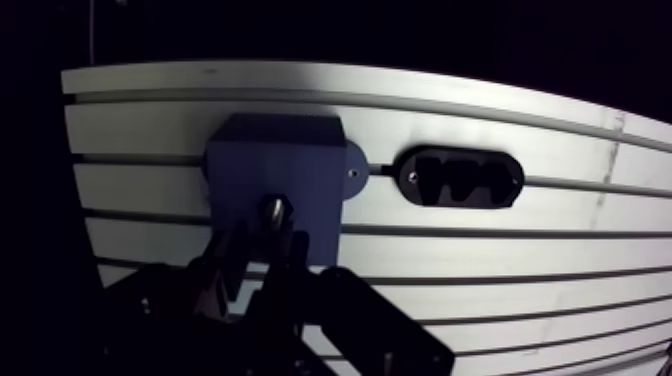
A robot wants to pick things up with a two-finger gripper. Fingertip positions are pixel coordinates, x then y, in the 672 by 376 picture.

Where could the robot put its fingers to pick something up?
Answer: [[457, 141], [465, 210]]

